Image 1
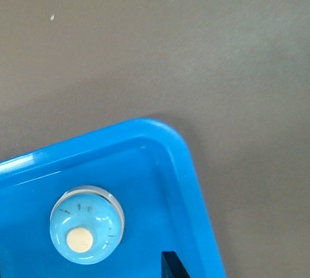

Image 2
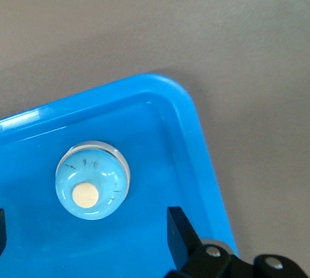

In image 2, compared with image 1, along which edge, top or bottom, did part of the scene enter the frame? bottom
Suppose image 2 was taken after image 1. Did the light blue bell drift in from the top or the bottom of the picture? the bottom
